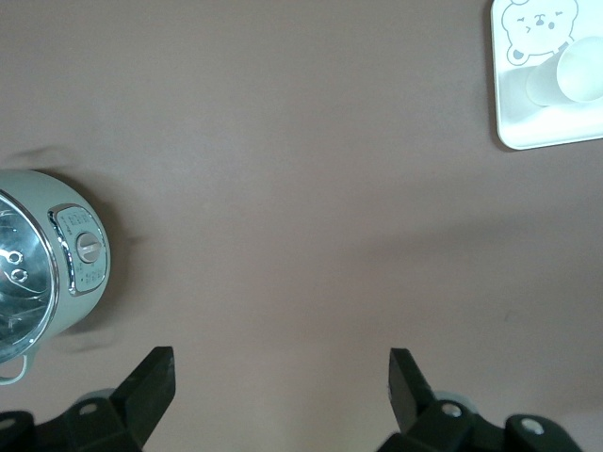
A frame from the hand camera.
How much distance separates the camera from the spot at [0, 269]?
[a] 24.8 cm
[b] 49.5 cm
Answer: b
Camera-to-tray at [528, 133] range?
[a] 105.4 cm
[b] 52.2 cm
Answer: b
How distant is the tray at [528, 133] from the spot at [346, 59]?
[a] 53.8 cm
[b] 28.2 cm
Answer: b
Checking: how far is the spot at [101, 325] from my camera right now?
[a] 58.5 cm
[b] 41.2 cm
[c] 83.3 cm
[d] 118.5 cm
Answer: a
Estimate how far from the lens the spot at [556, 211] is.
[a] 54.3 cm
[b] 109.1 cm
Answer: a
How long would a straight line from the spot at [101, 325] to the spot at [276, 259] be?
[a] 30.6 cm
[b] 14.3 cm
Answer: a
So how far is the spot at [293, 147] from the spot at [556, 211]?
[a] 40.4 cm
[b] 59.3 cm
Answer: a
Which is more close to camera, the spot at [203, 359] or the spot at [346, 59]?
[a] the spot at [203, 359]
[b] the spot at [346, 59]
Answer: b
